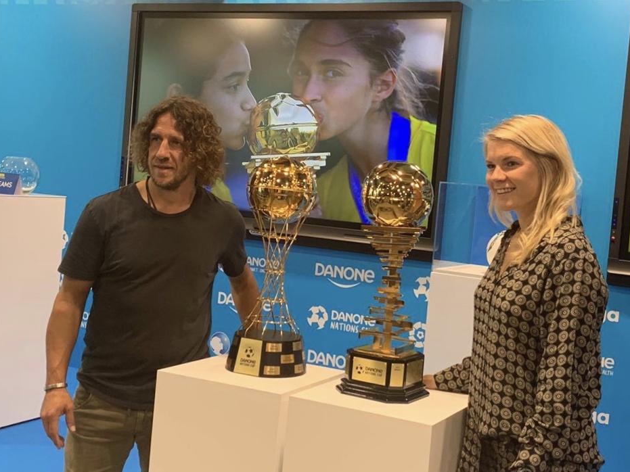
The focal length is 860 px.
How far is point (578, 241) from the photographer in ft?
5.60

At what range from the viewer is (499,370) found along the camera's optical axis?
5.79 ft

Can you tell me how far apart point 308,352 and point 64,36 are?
2.79 meters

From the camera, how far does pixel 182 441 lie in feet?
6.41

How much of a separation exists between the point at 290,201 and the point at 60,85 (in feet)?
14.6

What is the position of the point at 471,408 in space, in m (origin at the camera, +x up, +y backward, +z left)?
(-0.37, -1.83, -0.34)

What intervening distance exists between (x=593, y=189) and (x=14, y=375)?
10.3 feet

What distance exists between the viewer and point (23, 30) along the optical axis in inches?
241

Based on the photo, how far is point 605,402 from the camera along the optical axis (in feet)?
13.8

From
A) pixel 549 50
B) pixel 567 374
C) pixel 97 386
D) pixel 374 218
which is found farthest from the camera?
pixel 549 50

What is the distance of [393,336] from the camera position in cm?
190

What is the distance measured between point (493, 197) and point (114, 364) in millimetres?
1104

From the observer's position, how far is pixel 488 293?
6.01 ft

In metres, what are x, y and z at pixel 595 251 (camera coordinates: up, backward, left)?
(-0.08, -4.21, -1.40)

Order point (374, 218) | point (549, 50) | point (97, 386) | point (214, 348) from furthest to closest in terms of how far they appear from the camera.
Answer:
point (214, 348) > point (549, 50) > point (97, 386) > point (374, 218)

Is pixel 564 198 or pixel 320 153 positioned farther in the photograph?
pixel 320 153

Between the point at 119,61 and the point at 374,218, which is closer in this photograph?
the point at 374,218

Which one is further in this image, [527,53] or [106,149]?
[106,149]

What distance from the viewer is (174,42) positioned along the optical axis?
541 cm

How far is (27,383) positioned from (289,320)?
118 inches

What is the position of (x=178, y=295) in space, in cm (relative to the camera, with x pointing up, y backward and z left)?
(-16, -231, 36)

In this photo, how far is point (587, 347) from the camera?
168 cm

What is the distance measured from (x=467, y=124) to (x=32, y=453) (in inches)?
108
